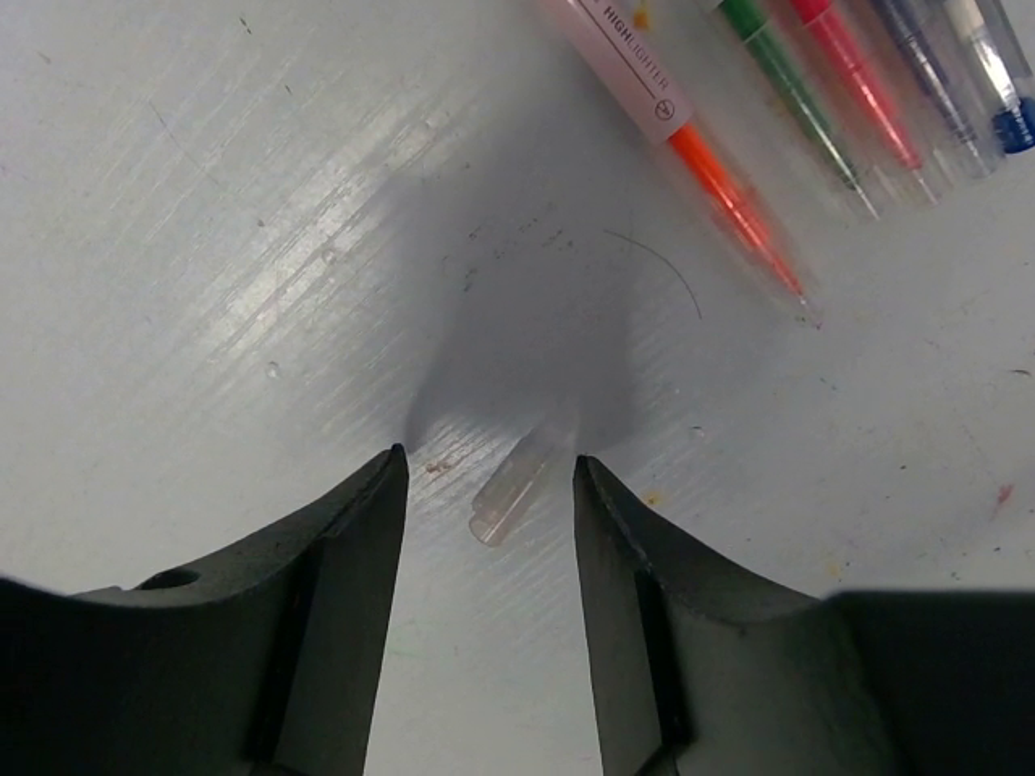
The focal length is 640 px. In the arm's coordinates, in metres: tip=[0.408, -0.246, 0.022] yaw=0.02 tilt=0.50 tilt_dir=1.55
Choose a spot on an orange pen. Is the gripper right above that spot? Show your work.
Orange pen: pixel (599, 28)
Spot straight below the gripper: (491, 449)
Gap right in the image ≈ 0.021 m
Gap up in the image ≈ 0.092 m
Image right, in the arm's axes = (cos(yaw), sin(yaw)) = (cos(0.02), sin(0.02)) = (1.000, 0.020)
Image up, in the arm's axes = (-sin(yaw), cos(yaw)) = (-0.020, 1.000)
Move = gap right × image right + gap up × image up = 0.021 × (1.000, 0.020) + 0.092 × (-0.020, 1.000) = (0.019, 0.092) m
New position = tip + move = (0.408, -0.246) + (0.019, 0.092) = (0.427, -0.154) m
Length of the move = √(0.019² + 0.092²) = 0.094 m
Lined up (within 0.02 m)? 0.094 ≥ 0.02, so no
